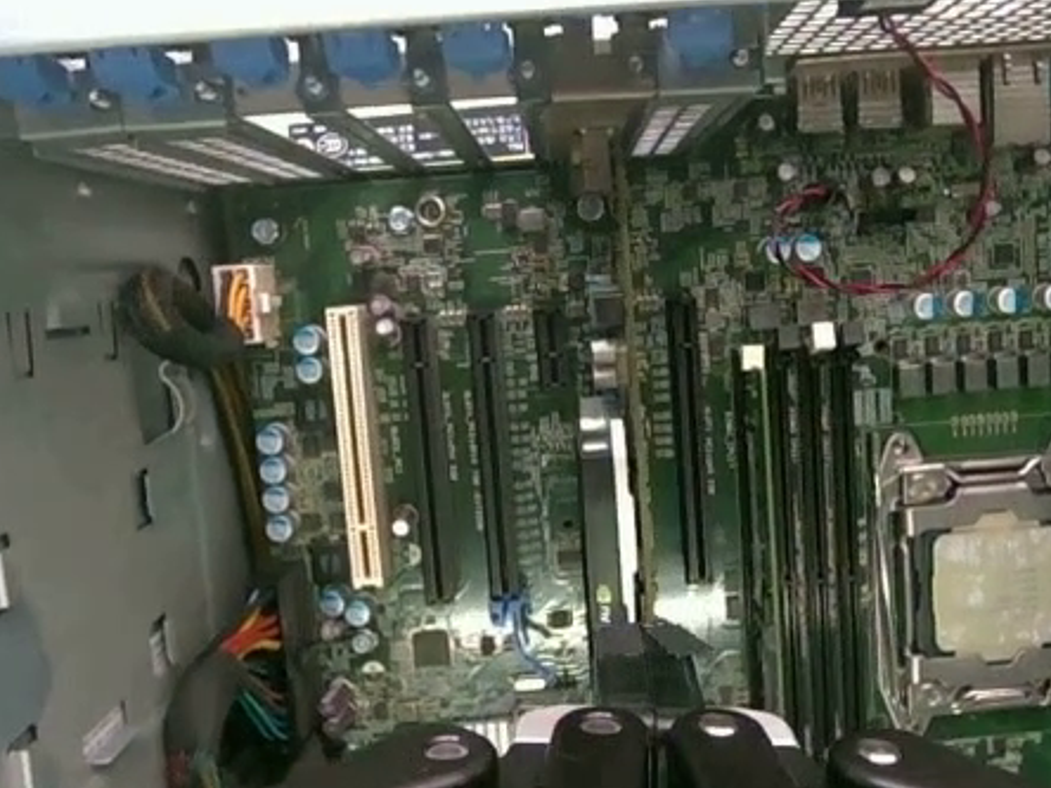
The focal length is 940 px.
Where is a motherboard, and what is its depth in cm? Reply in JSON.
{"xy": [867, 398], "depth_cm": 29.5}
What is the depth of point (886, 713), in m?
0.303
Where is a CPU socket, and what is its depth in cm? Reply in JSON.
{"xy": [993, 588], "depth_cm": 29.5}
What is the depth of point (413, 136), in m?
0.216
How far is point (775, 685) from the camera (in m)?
0.301
